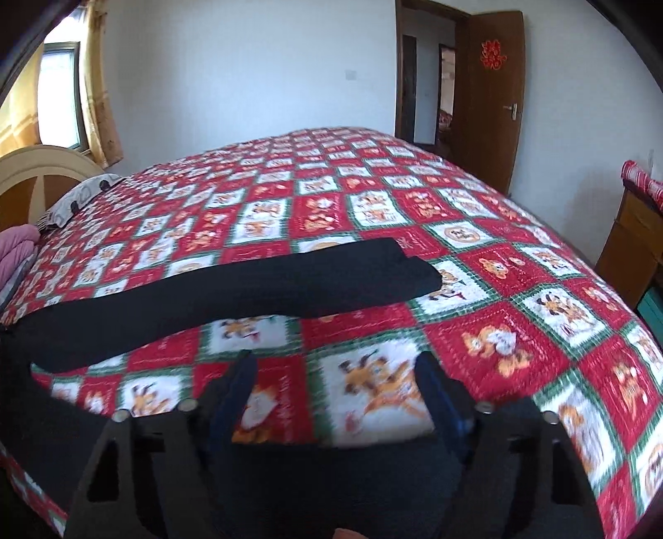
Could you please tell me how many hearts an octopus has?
An octopus has three hearts.
Give me the depth of the point at pixel (497, 257). I need it in feet.
Approx. 0.9 ft.
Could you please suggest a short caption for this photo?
Black garment on a patterned bed
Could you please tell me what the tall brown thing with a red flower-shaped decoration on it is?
An open door
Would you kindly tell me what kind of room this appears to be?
It appears to be a bedroom with pale walls.
